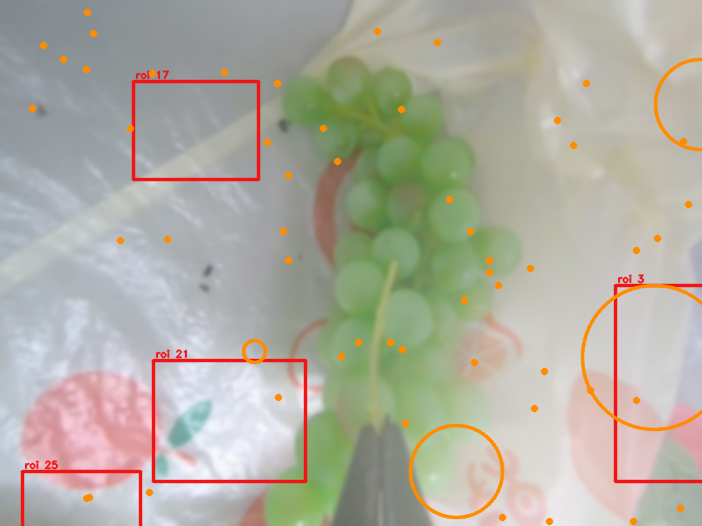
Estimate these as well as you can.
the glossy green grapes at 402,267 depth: 122 millimetres
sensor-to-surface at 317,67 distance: 157 millimetres
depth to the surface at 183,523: 151 millimetres
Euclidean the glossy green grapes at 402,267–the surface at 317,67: 98 millimetres
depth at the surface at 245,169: 153 millimetres
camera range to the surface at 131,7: 140 millimetres
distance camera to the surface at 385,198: 140 millimetres
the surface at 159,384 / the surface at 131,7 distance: 140 millimetres
